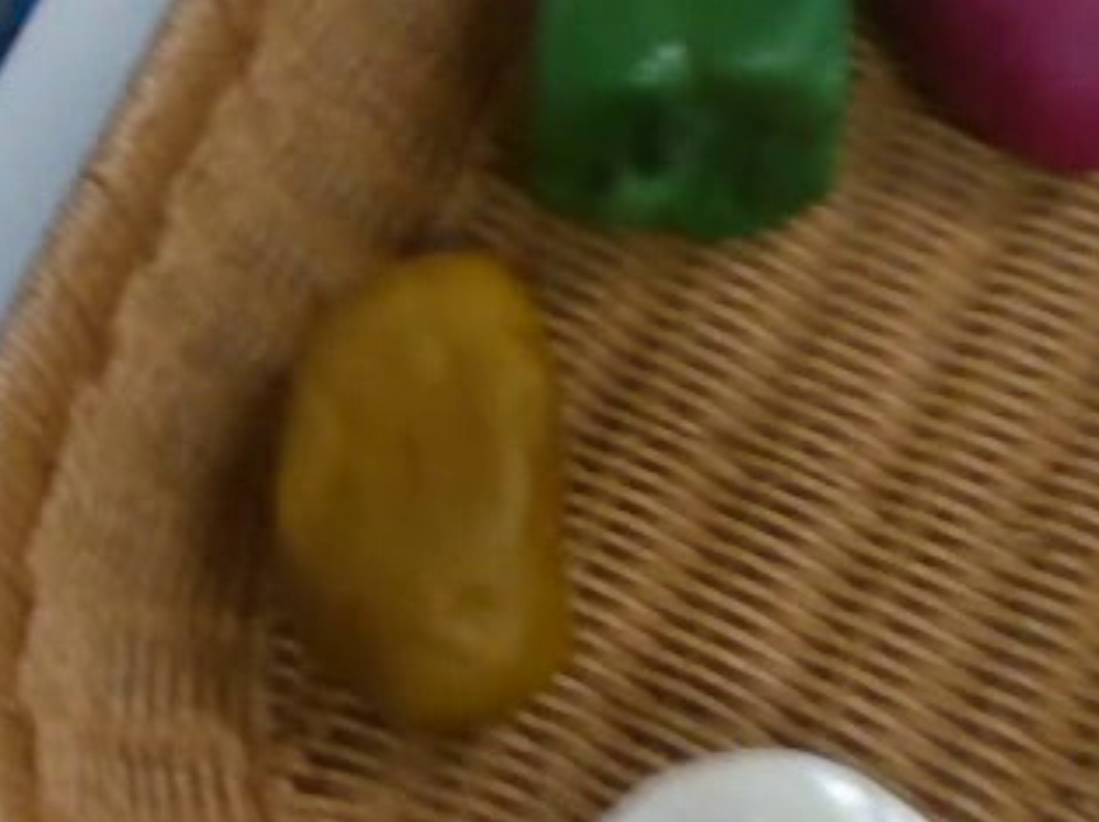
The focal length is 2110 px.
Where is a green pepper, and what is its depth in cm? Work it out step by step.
Location: (691, 96)
Edges: (544, 1), (849, 15)
Apparent size = sqrt((849 - 544)**2 + (15 - 1)**2) = 305 px
Real size ~ 5.7 cm
Depth = focal length * real size / apparent size = 2110 * 5.7 / 305 = 39.4 cm
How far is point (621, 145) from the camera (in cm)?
41.8
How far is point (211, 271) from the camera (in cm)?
43.5
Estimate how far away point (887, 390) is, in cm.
43.4
